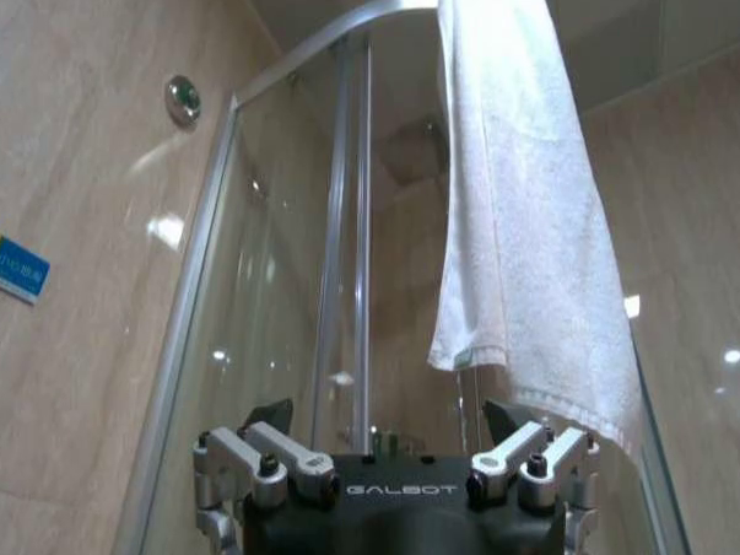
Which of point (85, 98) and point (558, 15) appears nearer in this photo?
point (85, 98)

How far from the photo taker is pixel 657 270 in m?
1.228

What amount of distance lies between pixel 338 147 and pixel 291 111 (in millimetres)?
324

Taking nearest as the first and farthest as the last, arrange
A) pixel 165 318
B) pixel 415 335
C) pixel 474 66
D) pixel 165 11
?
pixel 474 66, pixel 165 318, pixel 165 11, pixel 415 335

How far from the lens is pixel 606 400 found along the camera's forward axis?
457 millimetres

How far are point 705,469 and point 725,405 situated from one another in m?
0.139

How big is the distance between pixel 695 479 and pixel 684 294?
396mm

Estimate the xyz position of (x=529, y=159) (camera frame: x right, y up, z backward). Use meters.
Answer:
(0.255, 0.141, -0.634)

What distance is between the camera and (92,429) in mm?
682

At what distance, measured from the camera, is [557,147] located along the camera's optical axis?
63.7 cm

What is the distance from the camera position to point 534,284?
0.532 meters

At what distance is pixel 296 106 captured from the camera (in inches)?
41.98

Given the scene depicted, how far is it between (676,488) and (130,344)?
1.328m

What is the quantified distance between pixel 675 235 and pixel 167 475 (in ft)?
4.820

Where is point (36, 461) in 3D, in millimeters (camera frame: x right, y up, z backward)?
(-511, -211, -604)

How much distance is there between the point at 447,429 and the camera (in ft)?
4.564

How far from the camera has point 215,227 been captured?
96.6cm

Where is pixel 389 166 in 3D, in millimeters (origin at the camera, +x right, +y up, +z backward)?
(71, 293, -1408)

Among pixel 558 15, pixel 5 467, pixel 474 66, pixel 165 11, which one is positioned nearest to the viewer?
pixel 5 467

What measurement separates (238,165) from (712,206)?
1.408 meters

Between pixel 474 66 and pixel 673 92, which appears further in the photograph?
pixel 673 92

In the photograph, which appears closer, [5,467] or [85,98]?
[5,467]

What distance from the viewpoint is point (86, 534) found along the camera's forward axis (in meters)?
0.641
